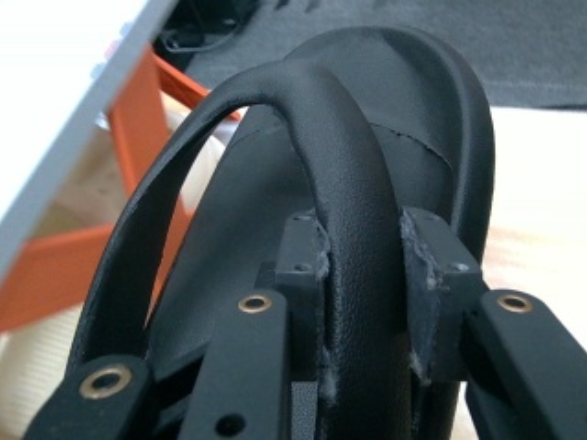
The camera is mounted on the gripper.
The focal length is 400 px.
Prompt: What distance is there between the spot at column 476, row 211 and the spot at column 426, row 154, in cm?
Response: A straight line from the spot at column 476, row 211 to the spot at column 426, row 154 would be 3.4 centimetres long.

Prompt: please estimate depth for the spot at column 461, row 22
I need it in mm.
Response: Measured from the camera, the spot at column 461, row 22 is 1234 millimetres away.

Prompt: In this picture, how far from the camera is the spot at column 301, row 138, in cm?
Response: The range from the camera to the spot at column 301, row 138 is 10.3 centimetres.

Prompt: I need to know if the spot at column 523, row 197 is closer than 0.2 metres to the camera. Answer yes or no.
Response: No.

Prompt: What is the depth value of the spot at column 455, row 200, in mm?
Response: The z-distance from the camera to the spot at column 455, row 200 is 118 millimetres.

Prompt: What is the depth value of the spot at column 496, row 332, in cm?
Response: The camera sees the spot at column 496, row 332 at a depth of 6.0 centimetres.

